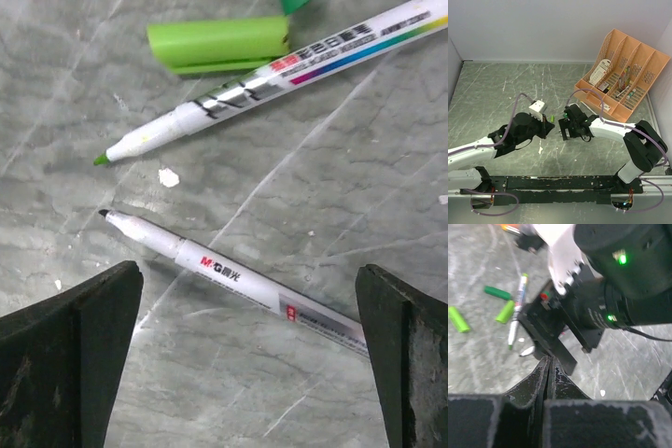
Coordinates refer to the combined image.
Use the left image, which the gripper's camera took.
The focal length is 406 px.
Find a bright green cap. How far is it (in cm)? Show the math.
Pixel: (217, 44)
Opposite edges: (152, 50), (288, 41)
Apparent span = sqrt((288 - 152)^2 + (50 - 41)^2) = 136 px
Real span: about 4.1 cm
Depth = focal length * real span / apparent span = 406 * 4.1 / 136 = 12.2 cm
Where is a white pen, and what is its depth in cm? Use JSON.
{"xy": [235, 275], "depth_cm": 15.5}
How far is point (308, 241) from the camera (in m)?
0.151
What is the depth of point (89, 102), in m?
0.139
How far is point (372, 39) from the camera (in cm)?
11.5
